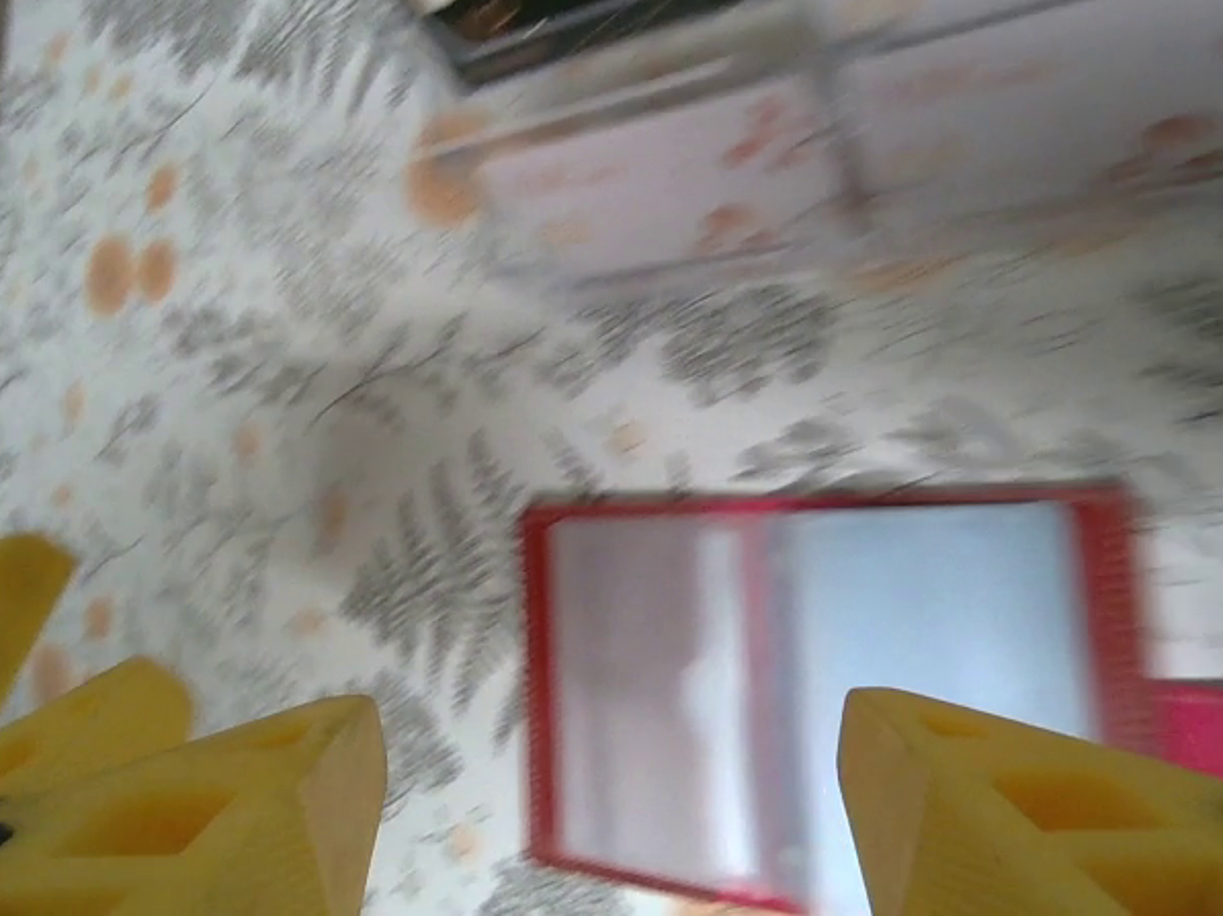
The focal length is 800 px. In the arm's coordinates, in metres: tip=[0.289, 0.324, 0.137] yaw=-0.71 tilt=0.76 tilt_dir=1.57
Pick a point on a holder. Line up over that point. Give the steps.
Holder: pixel (822, 681)
Going straight down, the gripper lands at: (869, 609)
Error right in the image ≈ -0.013 m
Error up in the image ≈ -0.019 m
Image right, in the arm's axes = (cos(yaw), sin(yaw)) = (cos(-0.71), sin(-0.71)) = (0.758, -0.652)
Image up, in the arm's axes = (-sin(yaw), cos(yaw)) = (0.652, 0.758)
Move = error right × image right + error up × image up = -0.013 × (0.758, -0.652) + (-0.019) × (0.652, 0.758) = (-0.022, -0.006) m
Target = tip + move = (0.289, 0.324) + (-0.022, -0.006) = (0.267, 0.318) m
Distance to move = √((-0.022)² + (-0.006)²) = 0.023 m
Lined up before the move (within 0.02 m)? 0.023 ≥ 0.02, so no
